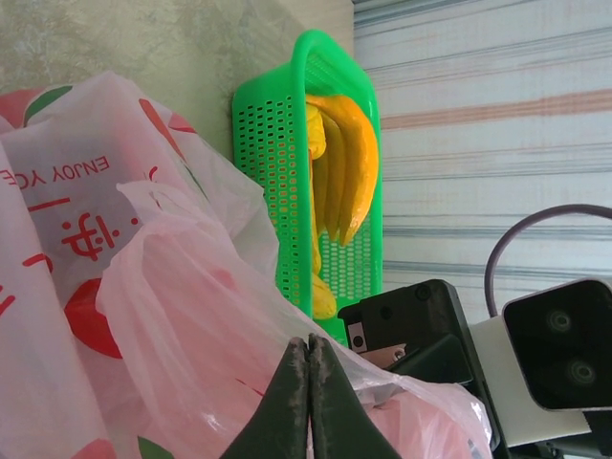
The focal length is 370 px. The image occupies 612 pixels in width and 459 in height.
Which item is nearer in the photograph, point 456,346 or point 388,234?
point 456,346

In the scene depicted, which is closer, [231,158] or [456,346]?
[456,346]

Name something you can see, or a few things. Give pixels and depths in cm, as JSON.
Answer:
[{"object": "bright green basket", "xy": [263, 153], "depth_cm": 34.8}]

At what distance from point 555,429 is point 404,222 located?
633 millimetres

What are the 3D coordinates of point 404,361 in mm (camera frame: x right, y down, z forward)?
(39, 51, 140)

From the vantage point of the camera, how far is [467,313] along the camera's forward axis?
28.42 inches

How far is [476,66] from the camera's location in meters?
0.703

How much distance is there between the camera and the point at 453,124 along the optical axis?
72.3 cm

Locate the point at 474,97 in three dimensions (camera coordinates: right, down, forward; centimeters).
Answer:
(32.9, -24.8, 70.6)

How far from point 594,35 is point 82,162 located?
2.648 feet

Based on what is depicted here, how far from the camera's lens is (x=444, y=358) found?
0.487 ft

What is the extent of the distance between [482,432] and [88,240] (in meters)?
0.176

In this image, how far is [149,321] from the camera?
0.118 meters

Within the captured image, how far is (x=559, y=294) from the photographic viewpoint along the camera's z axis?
13.6cm

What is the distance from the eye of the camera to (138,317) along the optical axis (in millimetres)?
118

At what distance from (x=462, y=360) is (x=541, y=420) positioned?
42 mm

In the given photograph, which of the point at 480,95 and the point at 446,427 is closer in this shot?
the point at 446,427

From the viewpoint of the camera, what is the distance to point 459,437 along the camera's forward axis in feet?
0.370
